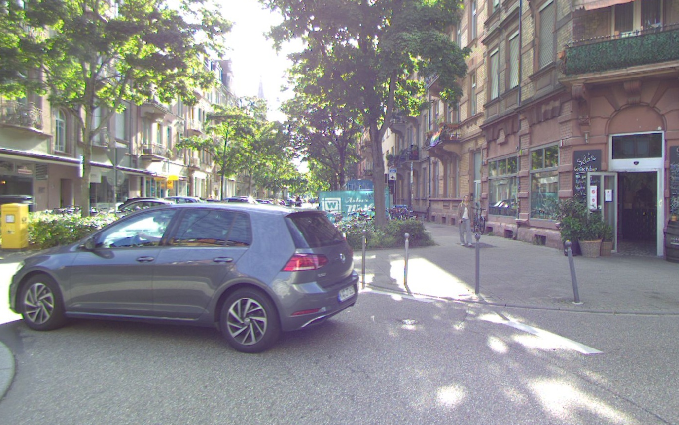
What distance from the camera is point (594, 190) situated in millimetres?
12512

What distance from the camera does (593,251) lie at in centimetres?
1187

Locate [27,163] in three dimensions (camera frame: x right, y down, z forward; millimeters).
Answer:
(-13716, -2099, 22597)

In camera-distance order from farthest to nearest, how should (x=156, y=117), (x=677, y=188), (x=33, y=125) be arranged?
(x=156, y=117)
(x=33, y=125)
(x=677, y=188)

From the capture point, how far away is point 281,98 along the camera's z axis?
3894 centimetres

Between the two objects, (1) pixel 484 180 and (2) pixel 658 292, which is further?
(1) pixel 484 180

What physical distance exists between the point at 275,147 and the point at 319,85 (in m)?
28.7

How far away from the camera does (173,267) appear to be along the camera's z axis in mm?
4998

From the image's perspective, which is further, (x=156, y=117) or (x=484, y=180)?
(x=156, y=117)

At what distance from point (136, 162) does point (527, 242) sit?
29.2m

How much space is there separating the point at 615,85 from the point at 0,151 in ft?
73.8

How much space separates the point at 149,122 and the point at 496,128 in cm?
2815

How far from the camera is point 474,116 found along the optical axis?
2166 cm

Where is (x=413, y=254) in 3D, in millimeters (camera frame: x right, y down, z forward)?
(1965, 1061, 12706)

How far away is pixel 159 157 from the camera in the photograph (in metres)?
40.1

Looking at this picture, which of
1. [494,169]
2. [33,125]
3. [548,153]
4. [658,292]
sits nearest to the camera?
[658,292]

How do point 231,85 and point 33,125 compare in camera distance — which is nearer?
point 33,125

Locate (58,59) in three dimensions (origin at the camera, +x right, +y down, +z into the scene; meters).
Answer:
(-10.42, -5.49, 18.83)

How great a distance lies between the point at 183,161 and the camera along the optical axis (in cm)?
4696

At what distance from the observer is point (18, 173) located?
22798 millimetres

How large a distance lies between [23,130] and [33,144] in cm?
86

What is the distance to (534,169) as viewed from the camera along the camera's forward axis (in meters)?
15.8

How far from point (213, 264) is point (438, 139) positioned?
852 inches
